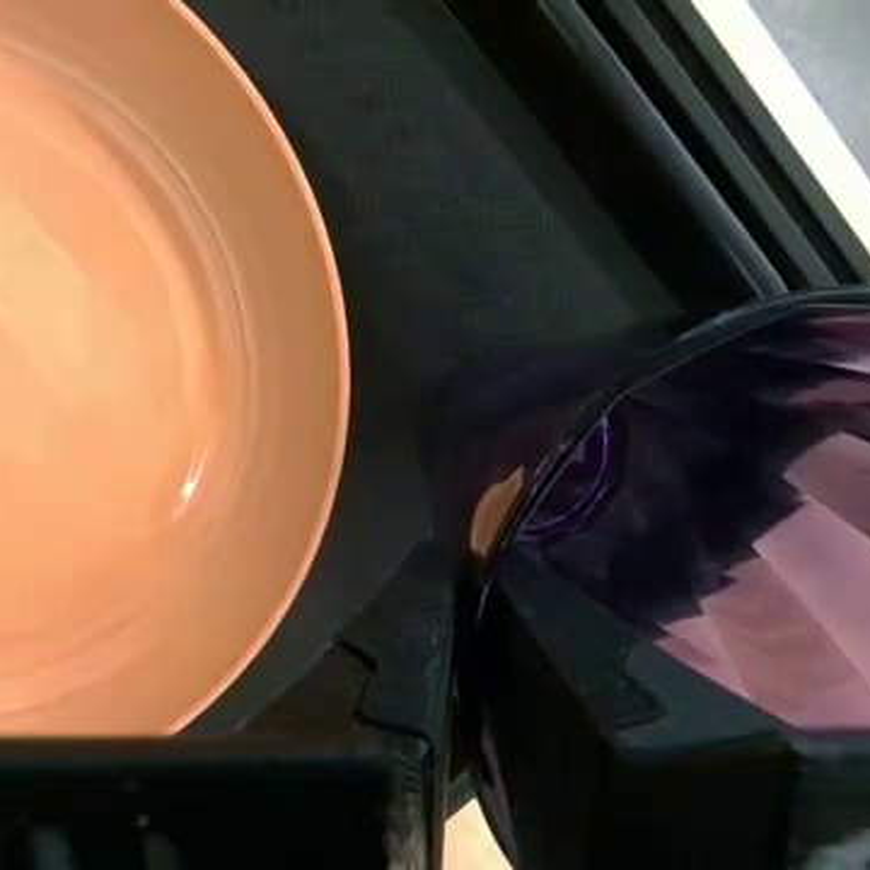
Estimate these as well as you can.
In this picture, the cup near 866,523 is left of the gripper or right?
From what I can see, right.

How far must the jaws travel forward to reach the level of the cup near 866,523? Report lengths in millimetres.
Estimated 8 millimetres.

